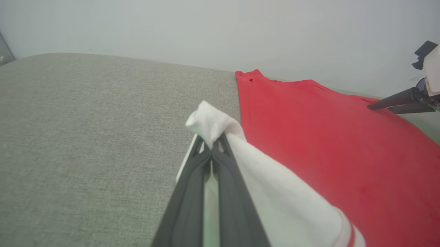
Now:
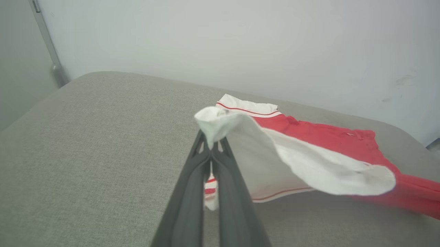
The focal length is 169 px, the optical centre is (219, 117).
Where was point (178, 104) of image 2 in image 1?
[143, 87]
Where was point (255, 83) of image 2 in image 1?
[257, 64]
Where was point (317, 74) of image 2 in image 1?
[334, 48]
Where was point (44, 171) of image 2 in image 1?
out of view
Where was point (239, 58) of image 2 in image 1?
[234, 30]
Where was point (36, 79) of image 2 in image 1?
out of view
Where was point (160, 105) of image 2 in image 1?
[114, 89]
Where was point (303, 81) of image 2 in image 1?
[317, 58]
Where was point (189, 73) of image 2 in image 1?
[172, 54]
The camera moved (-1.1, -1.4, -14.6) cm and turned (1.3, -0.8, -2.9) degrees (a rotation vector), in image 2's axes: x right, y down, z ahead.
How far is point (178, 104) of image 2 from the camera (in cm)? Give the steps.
Match in image 1: (143, 87)
Lens distortion: small
With the camera's turn undone = (143, 87) rotated by (-1.3, 0.8, 2.9) degrees = (148, 87)
Parallax in x = 148 − 178 = -30 px
Pixels from centre = 148 − 219 = -71 px
Depth = (focal length × move right − pixels from centre × move ahead) ÷ parallax = (169 × (-1.1) − (-71) × (-14.6)) ÷ (-30) = (-185.9 − 1036.6) ÷ (-30) = -1222.5 ÷ (-30) = 40.8 cm
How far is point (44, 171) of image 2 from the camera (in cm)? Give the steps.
Match in image 1: out of view, so can't triangulate
Depth by eye ≈ 23.5 cm
